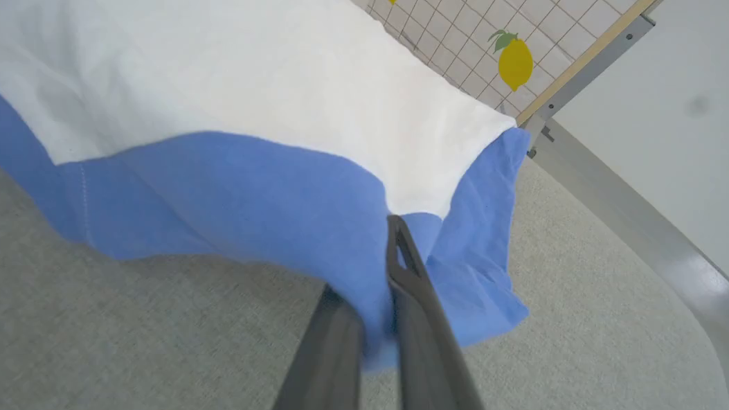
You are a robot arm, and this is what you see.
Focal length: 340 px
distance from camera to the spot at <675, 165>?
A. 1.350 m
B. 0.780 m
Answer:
B
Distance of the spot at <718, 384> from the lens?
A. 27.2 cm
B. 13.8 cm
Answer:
A
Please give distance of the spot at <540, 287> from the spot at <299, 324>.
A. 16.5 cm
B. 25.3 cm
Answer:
A
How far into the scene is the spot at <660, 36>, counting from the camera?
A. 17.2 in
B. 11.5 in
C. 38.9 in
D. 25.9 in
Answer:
D
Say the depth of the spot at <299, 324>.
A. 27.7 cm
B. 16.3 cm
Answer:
B
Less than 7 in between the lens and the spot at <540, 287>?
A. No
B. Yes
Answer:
A
